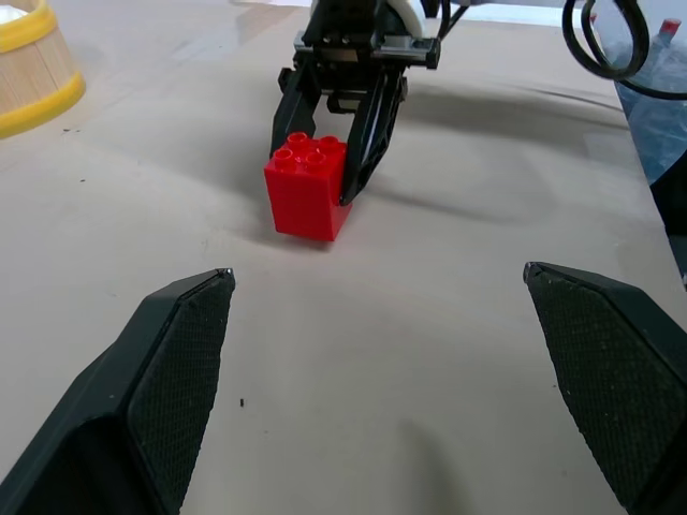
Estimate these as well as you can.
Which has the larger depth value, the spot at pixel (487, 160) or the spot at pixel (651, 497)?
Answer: the spot at pixel (487, 160)
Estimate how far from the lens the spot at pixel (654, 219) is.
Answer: 229 mm
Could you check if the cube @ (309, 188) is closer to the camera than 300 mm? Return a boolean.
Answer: true
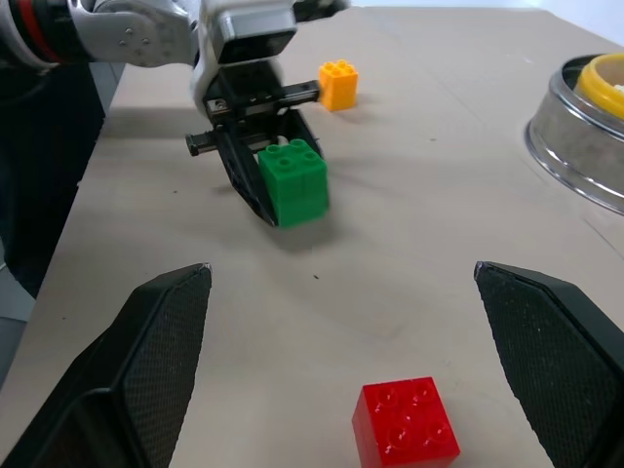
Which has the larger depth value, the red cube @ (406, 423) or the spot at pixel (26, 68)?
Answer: the spot at pixel (26, 68)
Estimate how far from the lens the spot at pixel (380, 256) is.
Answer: 252 mm
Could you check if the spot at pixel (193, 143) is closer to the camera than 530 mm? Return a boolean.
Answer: true
